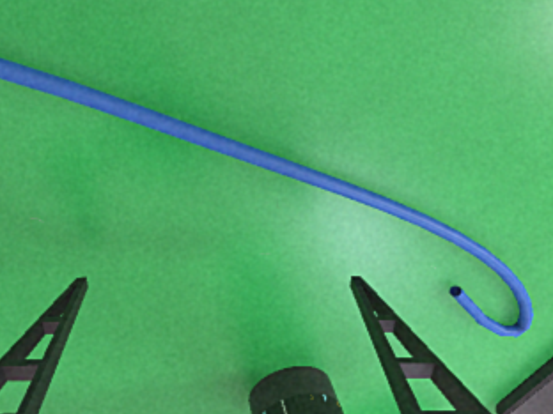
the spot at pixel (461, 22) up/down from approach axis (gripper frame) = 0.087 metres up
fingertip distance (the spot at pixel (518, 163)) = 0.132 metres
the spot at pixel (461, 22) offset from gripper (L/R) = 0.080 metres right
